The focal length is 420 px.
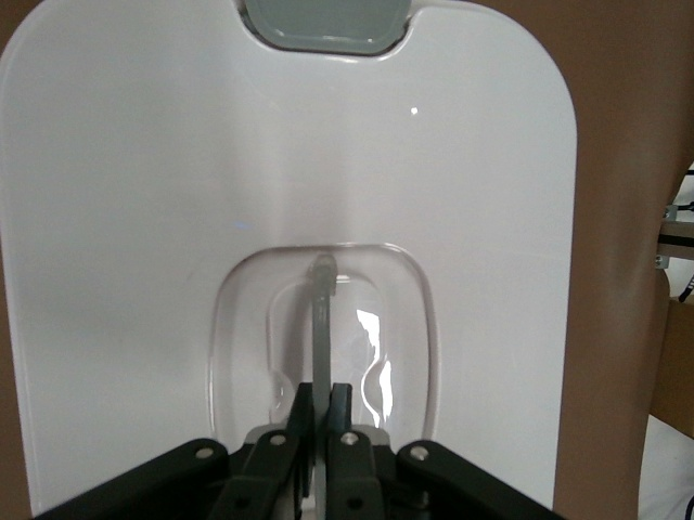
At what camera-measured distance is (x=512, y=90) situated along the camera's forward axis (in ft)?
0.818

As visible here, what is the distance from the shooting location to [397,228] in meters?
0.237

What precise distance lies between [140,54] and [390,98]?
0.420ft

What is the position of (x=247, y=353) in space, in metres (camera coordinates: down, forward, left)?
(0.052, 0.245, 0.060)

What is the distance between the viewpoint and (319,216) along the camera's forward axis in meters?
0.247

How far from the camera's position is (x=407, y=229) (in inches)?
9.36

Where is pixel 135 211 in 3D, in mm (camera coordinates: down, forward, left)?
(-27, 217, 112)

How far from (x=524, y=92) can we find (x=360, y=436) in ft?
0.741

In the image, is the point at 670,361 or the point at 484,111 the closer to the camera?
the point at 484,111

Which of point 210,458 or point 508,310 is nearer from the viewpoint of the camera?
point 210,458

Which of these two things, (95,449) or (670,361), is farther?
(670,361)

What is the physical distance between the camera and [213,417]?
24.6cm

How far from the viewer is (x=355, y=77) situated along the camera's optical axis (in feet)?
0.724

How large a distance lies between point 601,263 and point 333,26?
0.439 m

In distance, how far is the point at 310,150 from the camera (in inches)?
9.49

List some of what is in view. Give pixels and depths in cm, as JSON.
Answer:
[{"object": "thin upright handle", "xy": [322, 314], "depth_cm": 20.7}]

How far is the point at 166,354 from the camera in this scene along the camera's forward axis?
236 mm

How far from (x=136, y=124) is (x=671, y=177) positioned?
22.78 inches
